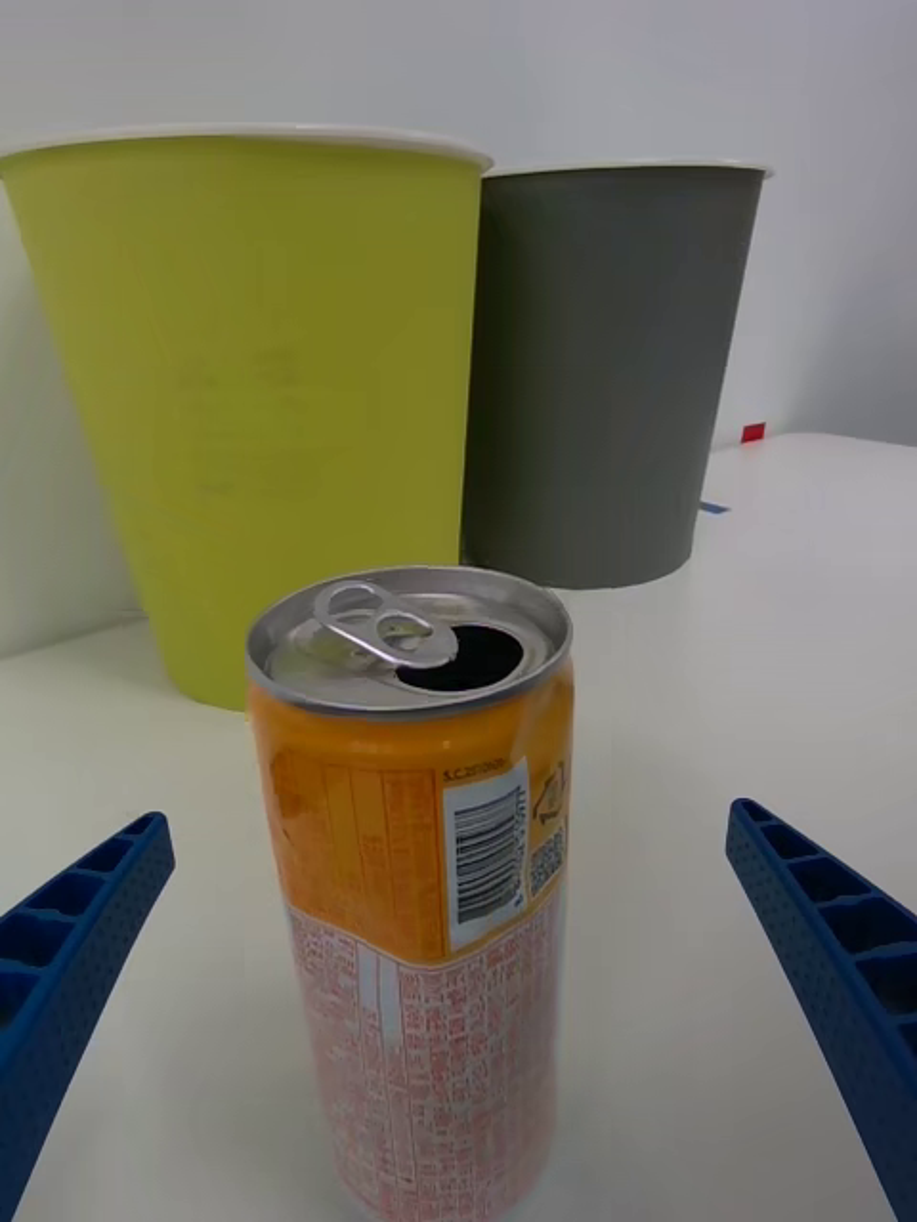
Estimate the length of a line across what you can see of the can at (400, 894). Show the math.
True size ≈ 5.0 cm
Edge pixels: (283, 894), (564, 894)
Size in pixels = 564 − 283 = 281 px
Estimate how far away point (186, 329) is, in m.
0.266
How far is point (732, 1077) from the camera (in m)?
0.184
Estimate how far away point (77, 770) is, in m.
0.318
